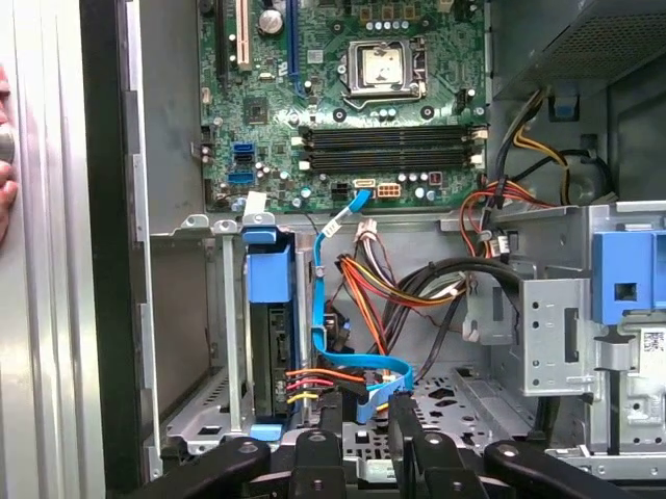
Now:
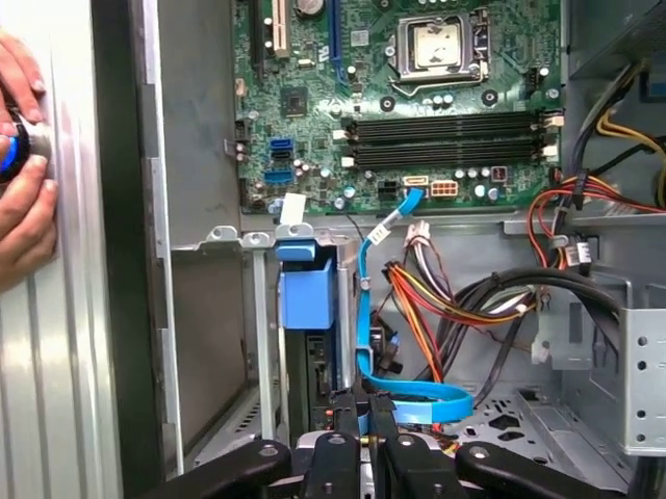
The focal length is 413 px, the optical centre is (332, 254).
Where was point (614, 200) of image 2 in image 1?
[528, 201]
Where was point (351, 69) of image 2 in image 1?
[307, 83]
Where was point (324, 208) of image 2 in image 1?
[282, 207]
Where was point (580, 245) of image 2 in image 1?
[500, 238]
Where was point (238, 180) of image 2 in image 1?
[203, 180]
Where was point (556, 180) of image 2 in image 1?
[482, 184]
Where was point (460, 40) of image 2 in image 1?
[402, 62]
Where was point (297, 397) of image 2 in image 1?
[260, 363]
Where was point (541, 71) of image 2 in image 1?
[469, 92]
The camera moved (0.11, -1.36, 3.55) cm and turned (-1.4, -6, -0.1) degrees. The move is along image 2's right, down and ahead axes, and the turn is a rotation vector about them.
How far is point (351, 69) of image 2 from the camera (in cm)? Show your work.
In image 1: (307, 83)
Lens distortion: small
With the camera's turn undone = (307, 83) rotated by (1.4, 6, 0.1) degrees = (351, 71)
Parallax in y = 71 − 69 = 2 px, too small to triangulate
Estimated depth ≈ 30.8 cm
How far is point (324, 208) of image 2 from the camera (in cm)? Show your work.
In image 1: (282, 207)
Lens distortion: small
With the camera's turn undone = (282, 207) rotated by (1.4, 6, 0.1) degrees = (325, 197)
Parallax in y = 197 − 208 = -11 px
Pixels from centre = 197 − 254 = -57 px
Depth = (focal length × move down − pixels from centre × move ahead) ÷ parallax = (413 × (-1.36) − (-57) × 3.55) ÷ (-11) = (-561.68 − (-202.35)) ÷ (-11) = -359.33 ÷ (-11) = 32.7 cm
